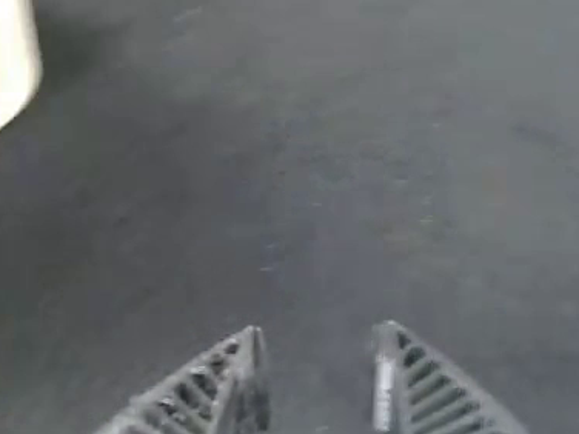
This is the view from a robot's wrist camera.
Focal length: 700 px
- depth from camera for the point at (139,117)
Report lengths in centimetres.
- 22.3 cm
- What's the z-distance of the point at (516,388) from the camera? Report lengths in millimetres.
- 192 mm
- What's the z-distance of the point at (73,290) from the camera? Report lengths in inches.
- 7.9 in
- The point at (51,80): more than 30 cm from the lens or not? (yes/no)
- no
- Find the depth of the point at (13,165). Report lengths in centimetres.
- 21.6 cm
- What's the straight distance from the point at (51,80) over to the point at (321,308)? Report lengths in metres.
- 0.112 m
